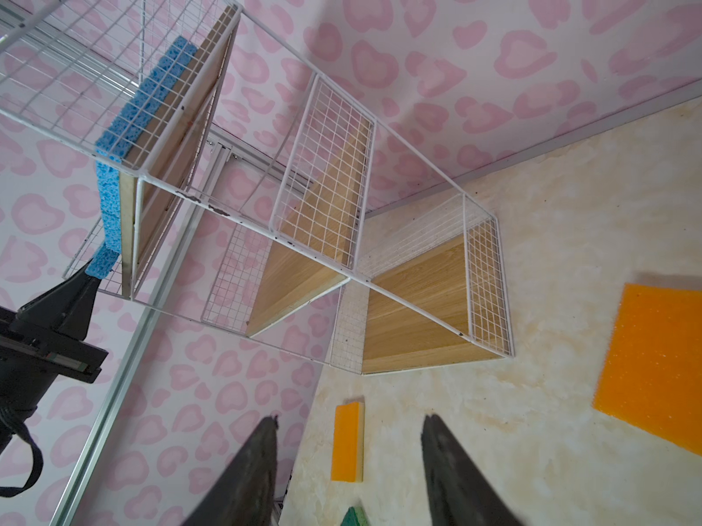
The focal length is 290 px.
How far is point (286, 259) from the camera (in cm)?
41.8
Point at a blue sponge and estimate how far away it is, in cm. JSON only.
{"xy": [117, 139], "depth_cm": 17.5}
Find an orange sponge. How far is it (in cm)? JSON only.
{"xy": [661, 388], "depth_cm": 23.4}
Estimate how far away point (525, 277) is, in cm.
38.1
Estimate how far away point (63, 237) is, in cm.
57.2
